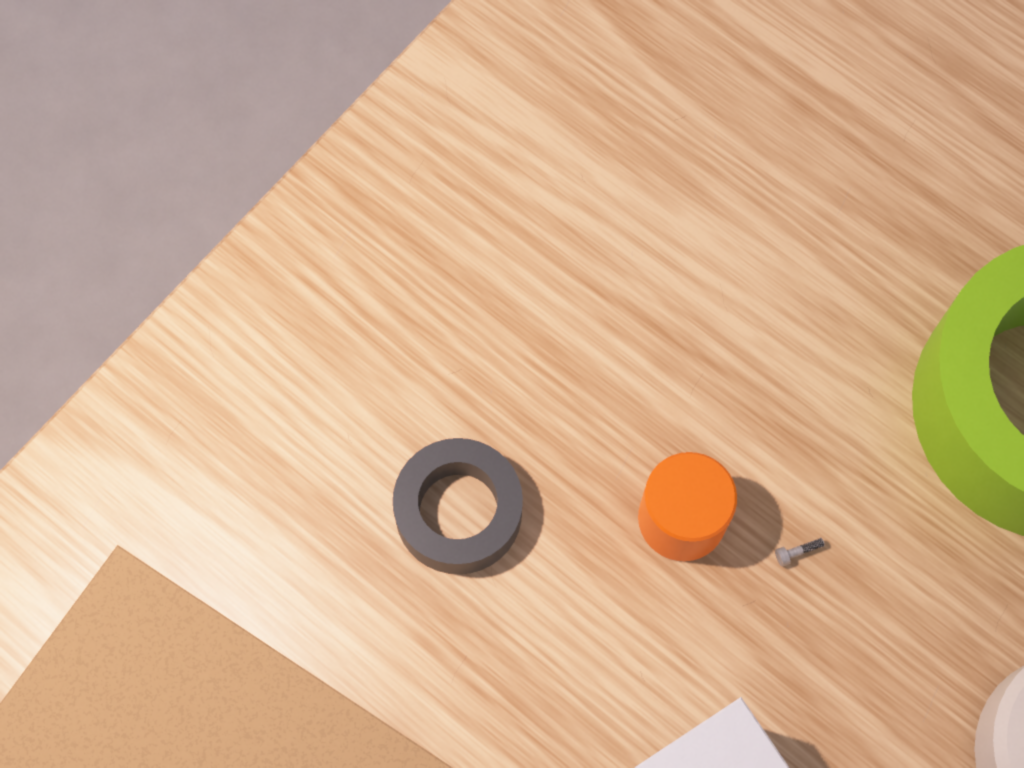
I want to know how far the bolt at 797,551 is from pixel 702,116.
20.2 cm.
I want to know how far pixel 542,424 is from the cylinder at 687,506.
8.0 cm.
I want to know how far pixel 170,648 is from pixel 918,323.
34.0 cm.
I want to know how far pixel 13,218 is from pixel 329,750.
112.6 cm.
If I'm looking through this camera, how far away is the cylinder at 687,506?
67.4 cm.
